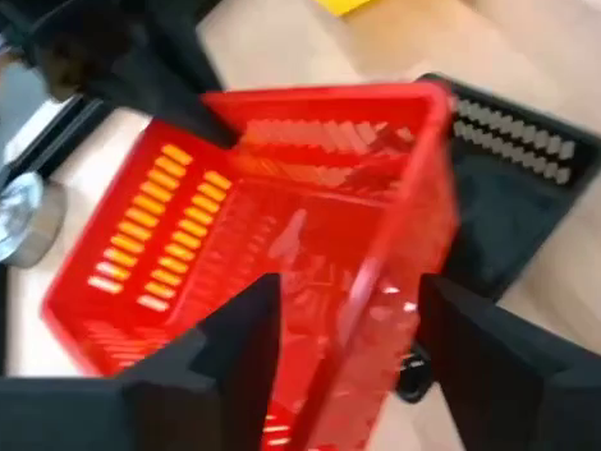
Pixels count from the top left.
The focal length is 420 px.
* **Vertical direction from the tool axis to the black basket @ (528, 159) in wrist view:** up
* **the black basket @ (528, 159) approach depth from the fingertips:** 140 millimeters
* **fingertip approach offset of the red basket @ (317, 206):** 84 millimeters
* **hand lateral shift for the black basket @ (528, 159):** right by 115 millimeters
